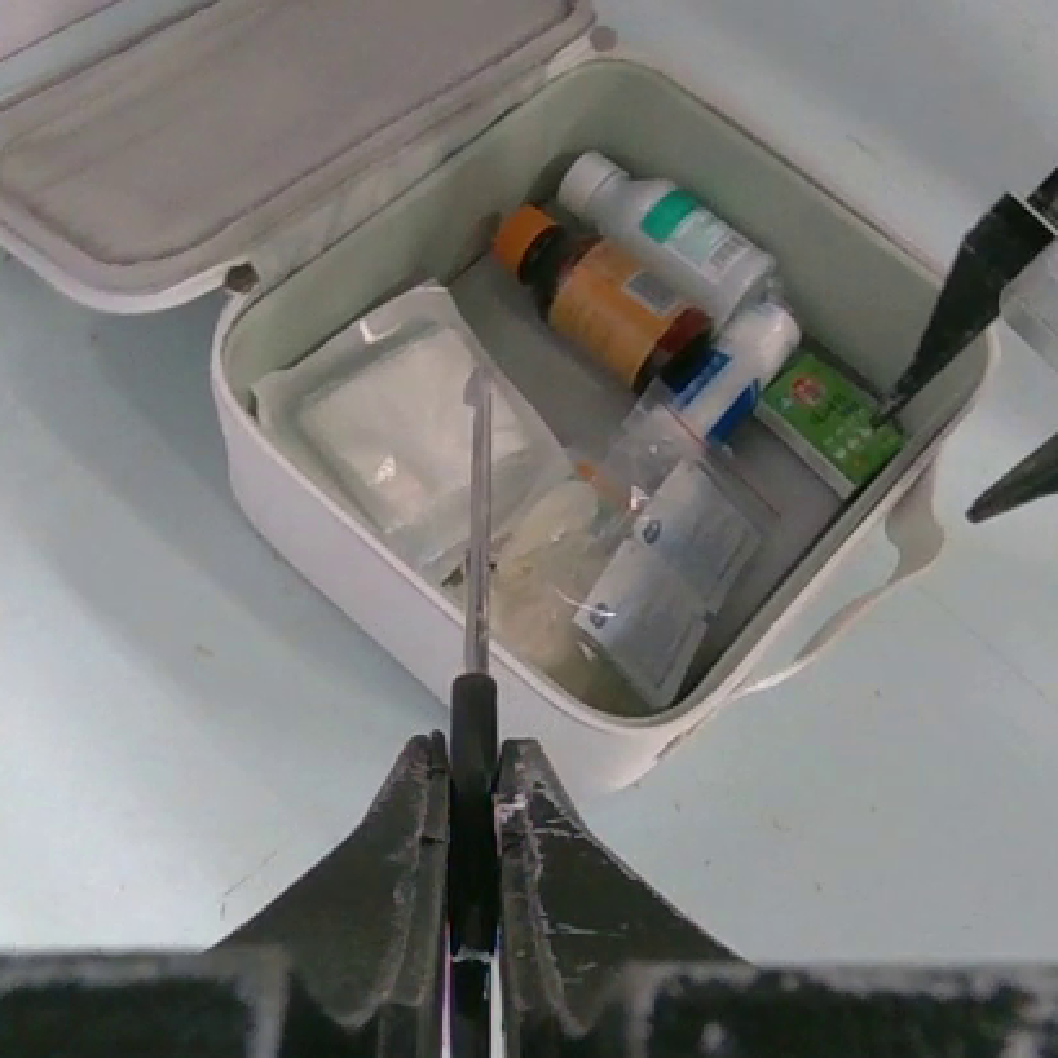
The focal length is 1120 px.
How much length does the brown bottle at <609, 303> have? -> I'd guess 107 mm.
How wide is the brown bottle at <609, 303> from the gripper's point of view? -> Somewhere near 43 mm.
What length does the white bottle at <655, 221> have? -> close to 105 mm
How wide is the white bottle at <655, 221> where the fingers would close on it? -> Close to 38 mm.
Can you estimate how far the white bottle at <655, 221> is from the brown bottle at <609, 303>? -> Close to 51 mm.
